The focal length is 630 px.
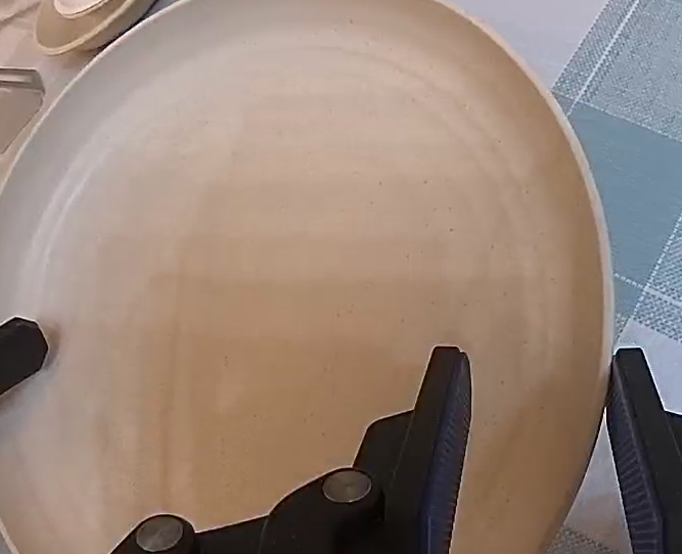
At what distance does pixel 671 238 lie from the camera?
23.2 centimetres

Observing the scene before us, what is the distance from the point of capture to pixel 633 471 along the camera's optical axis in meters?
0.083

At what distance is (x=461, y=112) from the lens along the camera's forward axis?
170mm

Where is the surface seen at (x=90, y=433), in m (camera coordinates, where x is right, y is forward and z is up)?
(-0.093, 0.209, -0.056)

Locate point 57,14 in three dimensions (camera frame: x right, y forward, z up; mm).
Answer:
(-335, 606, 268)

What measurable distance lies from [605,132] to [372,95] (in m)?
0.134

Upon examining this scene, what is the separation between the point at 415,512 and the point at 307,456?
107 mm

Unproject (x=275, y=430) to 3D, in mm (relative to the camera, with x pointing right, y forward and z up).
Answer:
(-22, 189, -47)

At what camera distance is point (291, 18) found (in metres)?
0.195

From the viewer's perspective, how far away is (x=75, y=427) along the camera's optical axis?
21.0cm

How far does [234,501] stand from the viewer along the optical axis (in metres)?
0.186

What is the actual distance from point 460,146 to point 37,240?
0.535ft

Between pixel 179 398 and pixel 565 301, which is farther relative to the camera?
pixel 179 398

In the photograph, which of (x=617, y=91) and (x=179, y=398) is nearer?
(x=179, y=398)

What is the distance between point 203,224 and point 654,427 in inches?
6.49

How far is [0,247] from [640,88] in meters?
0.286

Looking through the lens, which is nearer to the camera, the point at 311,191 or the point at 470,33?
the point at 470,33

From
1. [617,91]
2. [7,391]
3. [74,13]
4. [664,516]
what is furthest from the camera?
[74,13]

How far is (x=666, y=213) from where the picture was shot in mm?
237

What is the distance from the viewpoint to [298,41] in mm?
197

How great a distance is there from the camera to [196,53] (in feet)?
0.688

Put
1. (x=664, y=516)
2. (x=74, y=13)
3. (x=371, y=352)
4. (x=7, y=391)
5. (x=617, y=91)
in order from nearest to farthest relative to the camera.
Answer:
(x=664, y=516), (x=371, y=352), (x=7, y=391), (x=617, y=91), (x=74, y=13)

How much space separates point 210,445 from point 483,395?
0.091 metres
